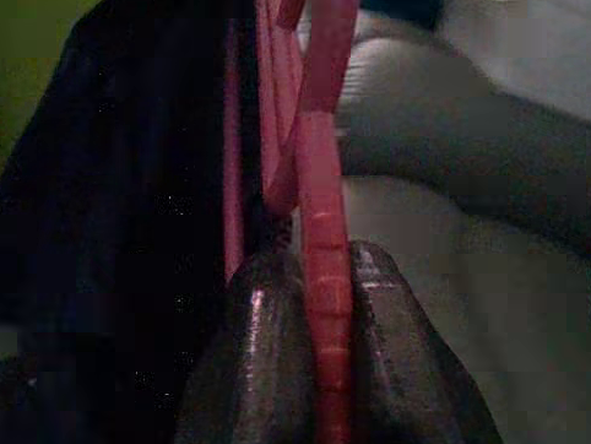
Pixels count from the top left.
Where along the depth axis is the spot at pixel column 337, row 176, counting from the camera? around 3.0 in
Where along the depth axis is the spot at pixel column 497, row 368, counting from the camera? around 21.1 in
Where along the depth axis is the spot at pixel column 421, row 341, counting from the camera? around 2.5 in
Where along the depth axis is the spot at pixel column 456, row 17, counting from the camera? around 32.4 in
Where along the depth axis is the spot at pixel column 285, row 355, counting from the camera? around 2.4 in
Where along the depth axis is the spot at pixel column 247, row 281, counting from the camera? around 2.7 in
